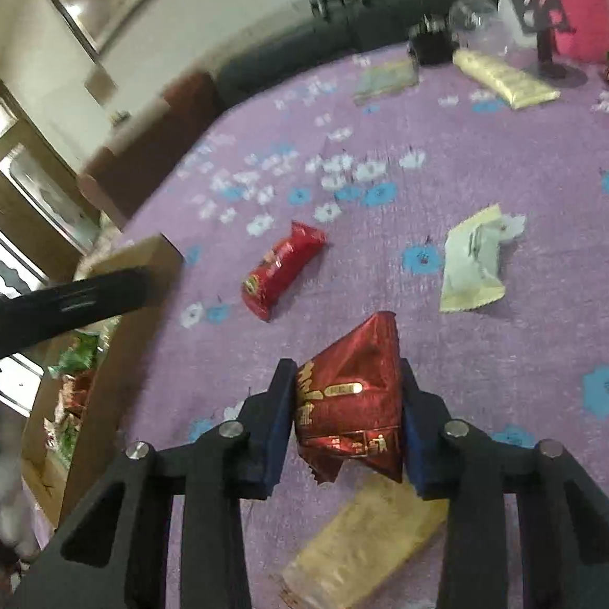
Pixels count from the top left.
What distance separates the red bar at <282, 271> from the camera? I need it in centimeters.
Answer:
Roughly 19.2 centimeters.
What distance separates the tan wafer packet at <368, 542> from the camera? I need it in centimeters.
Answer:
Roughly 9.0 centimeters.
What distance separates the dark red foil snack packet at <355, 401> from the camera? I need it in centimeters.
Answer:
Roughly 9.1 centimeters.
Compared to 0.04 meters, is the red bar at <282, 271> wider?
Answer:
No.
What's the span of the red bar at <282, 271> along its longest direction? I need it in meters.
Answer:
Roughly 0.066 meters.
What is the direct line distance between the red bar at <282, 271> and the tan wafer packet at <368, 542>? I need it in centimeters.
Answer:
Roughly 15.3 centimeters.
